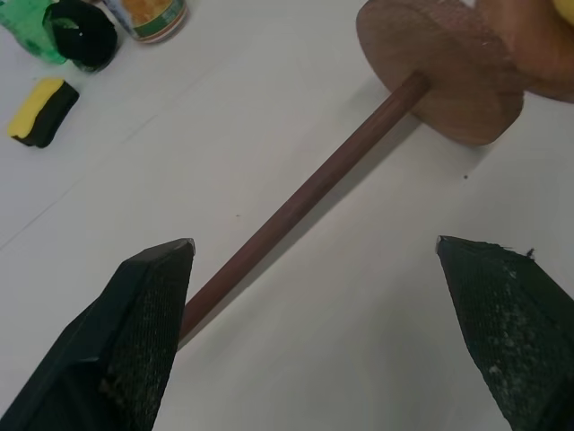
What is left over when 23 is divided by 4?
Dividing 23 by 4 leaves a remainder of 3.

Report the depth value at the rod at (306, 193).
Roughly 18.8 cm

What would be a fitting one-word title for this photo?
Tabletop

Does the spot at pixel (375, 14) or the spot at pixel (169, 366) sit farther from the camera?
The spot at pixel (375, 14)

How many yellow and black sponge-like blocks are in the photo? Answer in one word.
One

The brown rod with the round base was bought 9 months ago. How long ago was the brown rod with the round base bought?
9 months ago

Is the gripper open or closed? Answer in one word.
Open

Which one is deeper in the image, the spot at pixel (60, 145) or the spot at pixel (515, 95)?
The spot at pixel (60, 145)

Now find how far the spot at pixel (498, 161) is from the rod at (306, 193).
Roughly 10.1 cm

